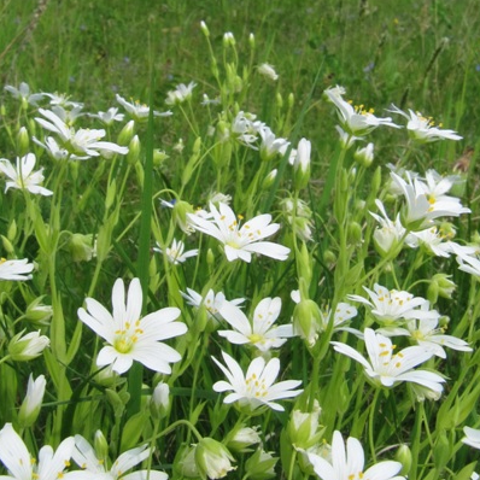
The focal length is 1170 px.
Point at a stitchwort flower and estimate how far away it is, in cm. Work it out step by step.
Location: (133, 331)
Endpoints: (85, 302), (179, 360)
Size in pixels = sqrt((179 - 85)^2 + (360 - 302)^2) = 110 px
Actual size: about 2.3 cm
Distance = focal length * actual size / size in pixels = 1170 * 2.3 / 110 = 24.5 cm
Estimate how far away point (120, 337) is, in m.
0.241
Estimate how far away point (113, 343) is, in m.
0.240
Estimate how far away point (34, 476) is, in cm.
23.4
